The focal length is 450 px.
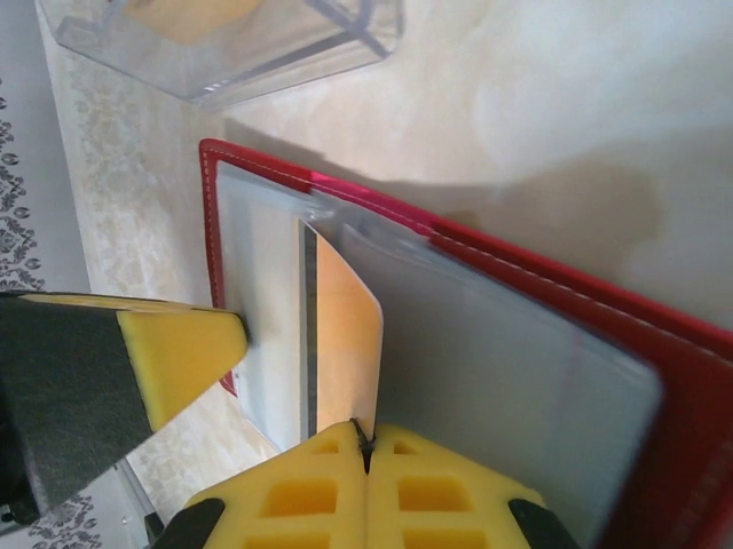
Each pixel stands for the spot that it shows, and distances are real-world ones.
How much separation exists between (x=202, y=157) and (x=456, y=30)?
11.9 cm

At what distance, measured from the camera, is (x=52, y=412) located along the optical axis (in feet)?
0.383

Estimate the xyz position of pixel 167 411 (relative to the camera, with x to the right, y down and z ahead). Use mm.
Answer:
(-56, 37, 126)

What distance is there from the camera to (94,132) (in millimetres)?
328

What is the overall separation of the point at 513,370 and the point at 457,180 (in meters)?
0.037

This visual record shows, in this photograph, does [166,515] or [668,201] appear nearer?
[668,201]

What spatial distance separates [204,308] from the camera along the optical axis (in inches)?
6.17

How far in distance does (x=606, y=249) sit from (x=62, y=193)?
0.616 m

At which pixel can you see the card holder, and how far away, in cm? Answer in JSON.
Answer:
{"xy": [692, 413], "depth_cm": 5.9}

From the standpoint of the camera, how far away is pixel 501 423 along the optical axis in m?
0.082

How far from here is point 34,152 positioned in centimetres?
50.7

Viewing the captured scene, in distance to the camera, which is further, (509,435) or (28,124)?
(28,124)

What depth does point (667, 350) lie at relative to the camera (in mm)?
61

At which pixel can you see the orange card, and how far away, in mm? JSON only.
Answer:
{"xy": [344, 332], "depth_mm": 105}

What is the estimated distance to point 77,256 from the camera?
0.547 metres

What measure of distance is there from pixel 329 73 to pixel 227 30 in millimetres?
53

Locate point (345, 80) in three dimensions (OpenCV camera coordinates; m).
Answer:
(-0.005, -0.047, 0.107)

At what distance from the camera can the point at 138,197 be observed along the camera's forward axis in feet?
0.884

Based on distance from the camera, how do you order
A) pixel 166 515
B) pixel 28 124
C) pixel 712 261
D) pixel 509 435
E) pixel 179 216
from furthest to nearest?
pixel 28 124 > pixel 166 515 > pixel 179 216 > pixel 509 435 > pixel 712 261
